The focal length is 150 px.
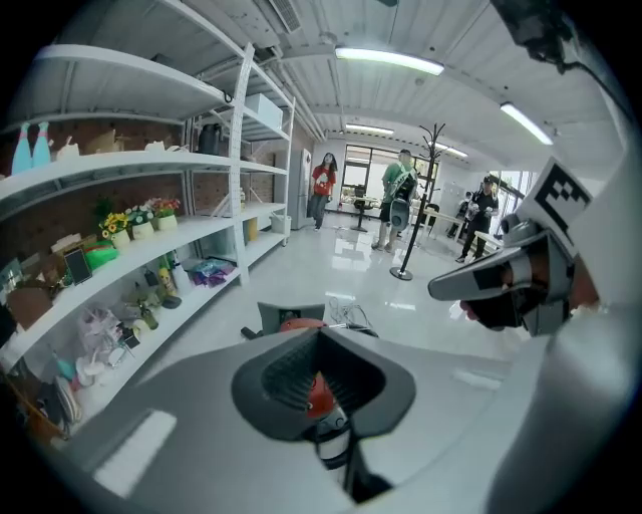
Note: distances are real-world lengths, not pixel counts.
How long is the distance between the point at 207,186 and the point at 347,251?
1.905 m

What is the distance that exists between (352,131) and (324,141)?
1.021 meters

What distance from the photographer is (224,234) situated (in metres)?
1.209

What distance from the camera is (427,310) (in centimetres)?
114.5

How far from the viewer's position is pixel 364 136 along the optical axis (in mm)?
4244

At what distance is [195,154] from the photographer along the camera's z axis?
1.757 feet

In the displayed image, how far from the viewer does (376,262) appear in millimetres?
1939

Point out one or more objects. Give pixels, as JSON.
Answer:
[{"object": "vacuum", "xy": [299, 324]}]

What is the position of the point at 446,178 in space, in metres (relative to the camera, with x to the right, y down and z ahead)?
(4.588, -2.962, 4.237)

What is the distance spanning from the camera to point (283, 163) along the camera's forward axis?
236.5cm

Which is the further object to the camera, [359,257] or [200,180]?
[359,257]

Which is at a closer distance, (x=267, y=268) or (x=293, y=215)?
(x=267, y=268)

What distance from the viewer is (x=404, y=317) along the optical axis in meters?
1.061

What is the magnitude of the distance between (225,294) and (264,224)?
1.727 metres

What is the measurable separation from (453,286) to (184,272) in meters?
1.174

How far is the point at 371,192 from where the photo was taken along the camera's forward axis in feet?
16.432

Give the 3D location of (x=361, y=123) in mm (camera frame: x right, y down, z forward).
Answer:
(1112, -3746, 3319)

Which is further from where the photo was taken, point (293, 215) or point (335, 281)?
point (293, 215)
